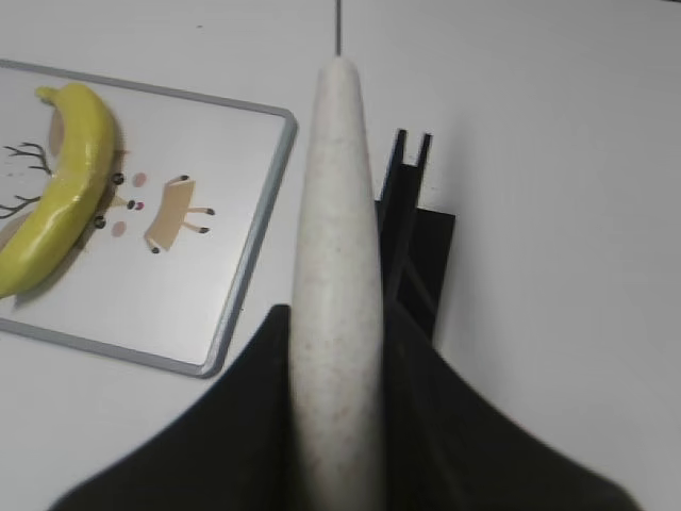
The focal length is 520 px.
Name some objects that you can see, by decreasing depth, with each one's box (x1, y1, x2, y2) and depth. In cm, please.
white tray: [0, 60, 297, 377]; 39.4 cm
yellow banana: [0, 83, 116, 298]; 38.3 cm

